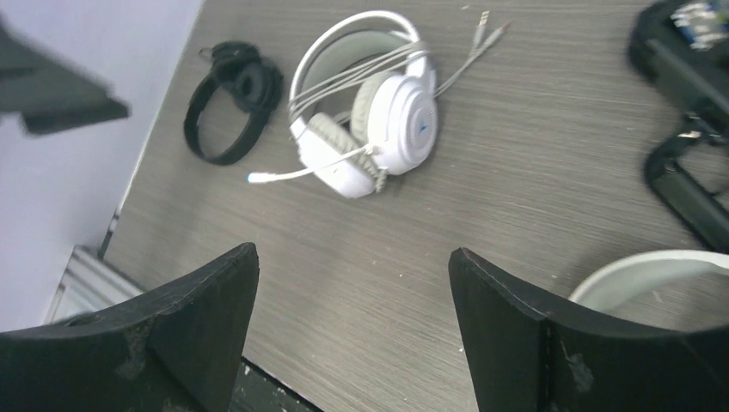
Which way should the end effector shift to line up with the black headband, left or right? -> left
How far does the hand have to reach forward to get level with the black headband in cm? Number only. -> 38.4
